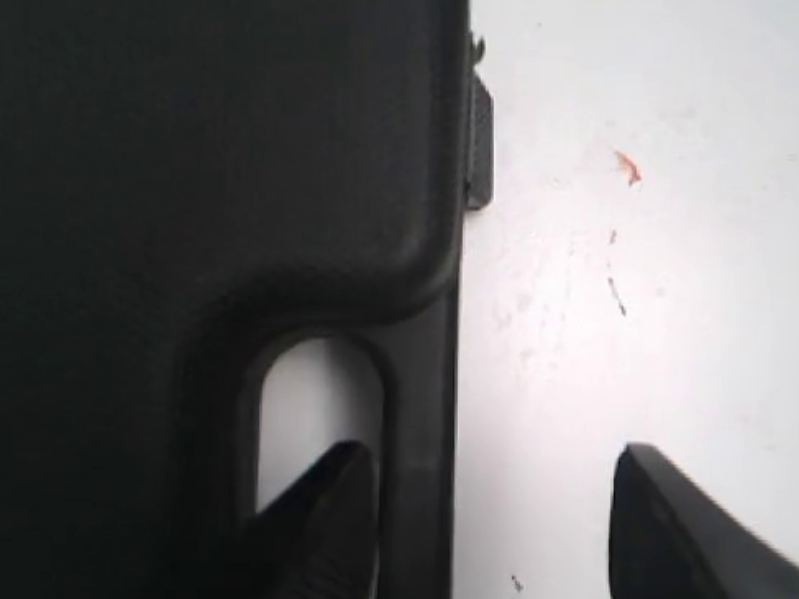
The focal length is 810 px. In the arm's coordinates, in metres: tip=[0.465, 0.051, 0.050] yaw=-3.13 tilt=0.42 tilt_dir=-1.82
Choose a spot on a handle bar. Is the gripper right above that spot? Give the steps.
Handle bar: at (417, 501)
Where the gripper would land: (470, 508)
Gap right in the picture: about -0.010 m
Gap up in the picture: about 0.001 m
Picture right, in the arm's axes = (cos(yaw), sin(yaw)) = (cos(-3.13), sin(-3.13)) = (-1.000, -0.012)
Picture up, in the arm's axes = (-sin(yaw), cos(yaw)) = (0.012, -1.000)
Move = gap right * picture right + gap up * picture up = -0.010 * (-1.000, -0.012) + 0.001 * (0.012, -1.000) = (0.010, -0.001) m
New position = tip + move = (0.465, 0.051) + (0.010, -0.001) = (0.475, 0.050) m
Distance to move = sqrt(0.010^2 + (-0.001)^2) = 0.010 m
Lined up (within 0.02 m)? 0.010 < 0.02, so yes
